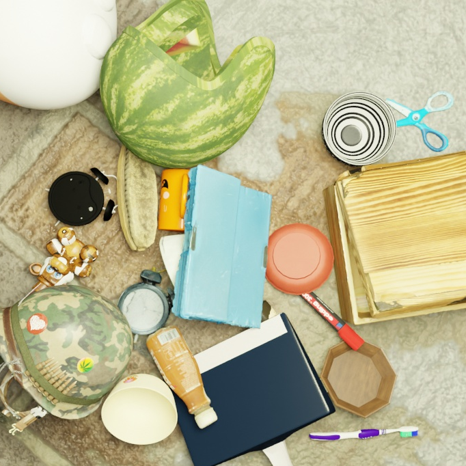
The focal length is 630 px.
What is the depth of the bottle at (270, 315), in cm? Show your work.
Edge pixels: (262, 314), (320, 378)
Real span ≈ 14.3 cm
Span in pixels = √((320 - 262)² + (378 - 314)²) = 86 px
Depth = focal length · real span / span in pixels = 630 · 14.3 / 86 = 104.8 cm
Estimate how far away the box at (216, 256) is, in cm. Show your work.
Edge pixels: (235, 177), (214, 322)
Real span ≈ 22.8 cm
Span in pixels = √((235 - 214)² + (322 - 177)²) = 147 px
Depth = focal length · real span / span in pixels = 630 · 22.8 / 147 = 97.7 cm
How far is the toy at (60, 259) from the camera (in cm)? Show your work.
Edge pixels: (76, 236), (31, 291)
Real span ≈ 11.5 cm
Span in pixels = √((76 - 31)² + (291 - 236)²) = 71 px
Depth = focal length · real span / span in pixels = 630 · 11.5 / 71 = 102.0 cm
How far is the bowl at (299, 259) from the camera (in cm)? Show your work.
Edge pixels: (299, 223), (299, 295)
Real span ≈ 12.0 cm
Span in pixels = 295 - 223 = 72 px
Depth = focal length · real span / span in pixels = 630 · 12.0 / 72 = 105.0 cm
